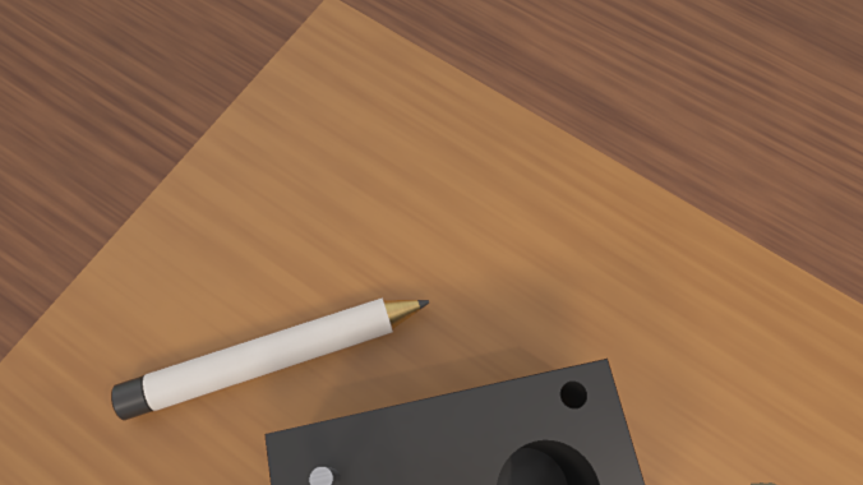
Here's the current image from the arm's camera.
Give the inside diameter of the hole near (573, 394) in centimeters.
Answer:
1.0 centimetres
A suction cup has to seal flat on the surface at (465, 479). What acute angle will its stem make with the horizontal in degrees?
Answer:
90 degrees
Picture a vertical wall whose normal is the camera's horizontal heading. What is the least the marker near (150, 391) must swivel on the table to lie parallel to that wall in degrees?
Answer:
18 degrees
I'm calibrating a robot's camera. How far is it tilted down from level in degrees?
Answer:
71 degrees
